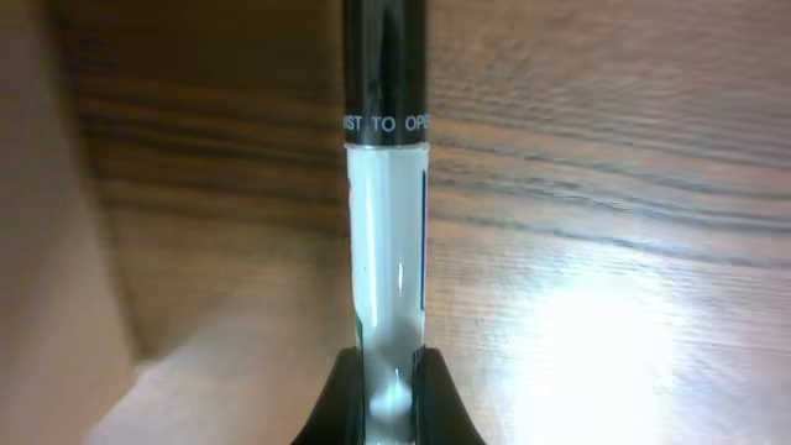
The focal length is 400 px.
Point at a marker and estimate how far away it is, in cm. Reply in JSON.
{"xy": [386, 118], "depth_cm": 7.0}
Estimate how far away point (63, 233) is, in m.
0.112
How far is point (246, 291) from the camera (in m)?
0.128
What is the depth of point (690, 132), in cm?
10.3
